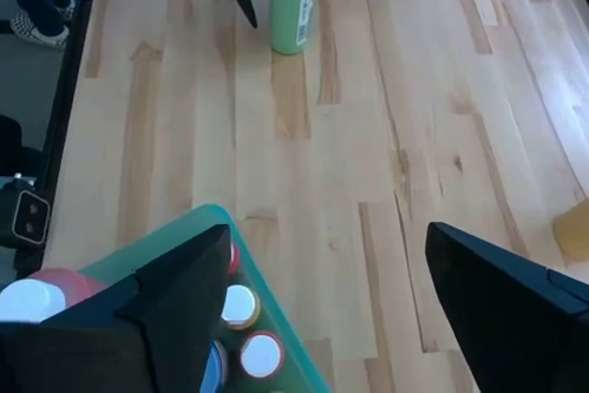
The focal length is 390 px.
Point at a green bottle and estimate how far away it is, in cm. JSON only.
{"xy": [296, 31], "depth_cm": 46.2}
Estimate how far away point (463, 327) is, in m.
0.089
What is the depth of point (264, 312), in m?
0.315
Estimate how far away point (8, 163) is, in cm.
66.5
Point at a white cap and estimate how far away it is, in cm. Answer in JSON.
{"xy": [28, 302], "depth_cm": 20.5}
